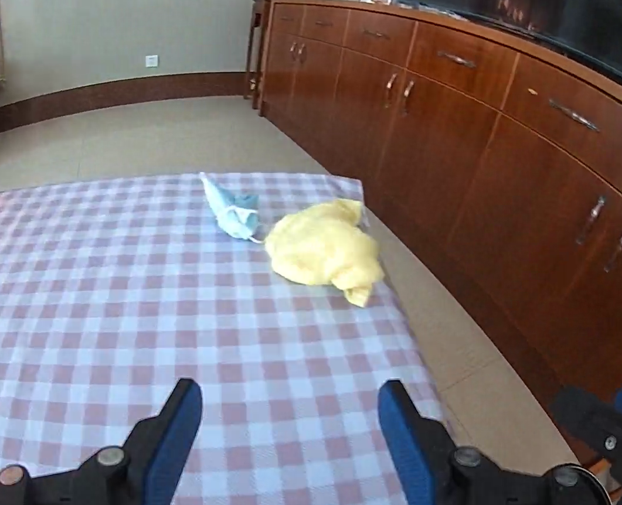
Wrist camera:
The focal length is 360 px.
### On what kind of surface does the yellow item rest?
A checked tablecloth

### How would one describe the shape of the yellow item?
It is an irregular, crumpled heap.

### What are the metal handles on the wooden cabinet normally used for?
They are used for pulling the drawers and doors open.

### If I'm looking through this camera, how far away is the surface at (238, 170)? No need to be exact.
1.5 metres

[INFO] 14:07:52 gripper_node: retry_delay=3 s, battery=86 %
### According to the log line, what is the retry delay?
3 s

